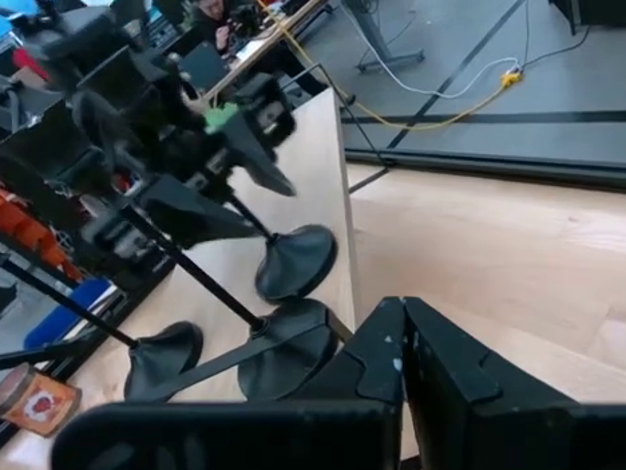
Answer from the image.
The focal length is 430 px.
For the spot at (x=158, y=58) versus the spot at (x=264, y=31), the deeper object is the spot at (x=264, y=31).
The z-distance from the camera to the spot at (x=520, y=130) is 1.87 m.
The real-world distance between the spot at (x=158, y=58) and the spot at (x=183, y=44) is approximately 2.36 m.
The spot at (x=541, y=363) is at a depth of 0.31 m.
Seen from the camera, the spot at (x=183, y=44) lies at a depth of 2.41 m.
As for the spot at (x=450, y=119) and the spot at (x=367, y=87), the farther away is the spot at (x=367, y=87).
